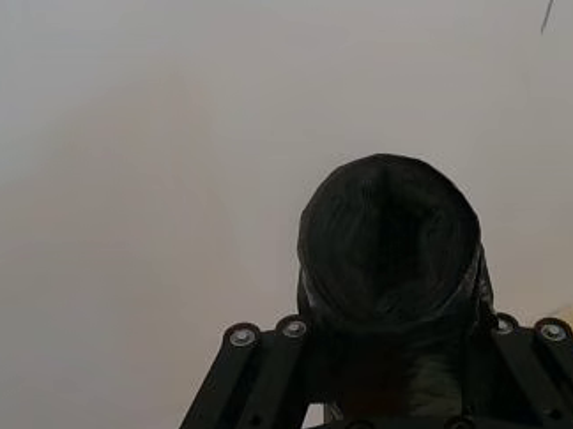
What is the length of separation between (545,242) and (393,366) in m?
0.35

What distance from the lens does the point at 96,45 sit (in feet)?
0.72

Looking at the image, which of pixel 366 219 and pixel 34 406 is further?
pixel 34 406

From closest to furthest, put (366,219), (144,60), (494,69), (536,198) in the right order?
(366,219) → (144,60) → (494,69) → (536,198)

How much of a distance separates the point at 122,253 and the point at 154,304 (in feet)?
0.09

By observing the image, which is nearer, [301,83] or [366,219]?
[366,219]

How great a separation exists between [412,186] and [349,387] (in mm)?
48

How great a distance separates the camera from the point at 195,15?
234 mm

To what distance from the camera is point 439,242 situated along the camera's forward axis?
0.15 metres

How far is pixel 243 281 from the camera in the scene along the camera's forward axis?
0.30m

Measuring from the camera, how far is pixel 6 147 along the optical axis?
216 mm

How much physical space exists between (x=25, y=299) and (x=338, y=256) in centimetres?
13.0

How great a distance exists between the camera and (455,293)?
0.15 m

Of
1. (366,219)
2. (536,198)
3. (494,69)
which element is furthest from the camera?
(536,198)

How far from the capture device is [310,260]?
156mm

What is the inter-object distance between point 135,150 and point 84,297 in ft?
0.18

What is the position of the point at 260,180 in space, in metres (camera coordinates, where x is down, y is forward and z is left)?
(-0.014, 0.284, 0.010)

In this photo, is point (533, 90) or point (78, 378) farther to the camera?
point (533, 90)

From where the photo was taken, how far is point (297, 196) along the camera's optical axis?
0.30 metres

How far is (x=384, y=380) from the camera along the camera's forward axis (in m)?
0.15

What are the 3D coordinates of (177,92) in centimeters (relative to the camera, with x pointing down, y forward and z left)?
(-4.2, 24.4, 3.6)

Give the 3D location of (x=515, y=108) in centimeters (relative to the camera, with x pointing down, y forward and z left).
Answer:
(-5.8, 37.0, -12.6)

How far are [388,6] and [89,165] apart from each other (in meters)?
0.14
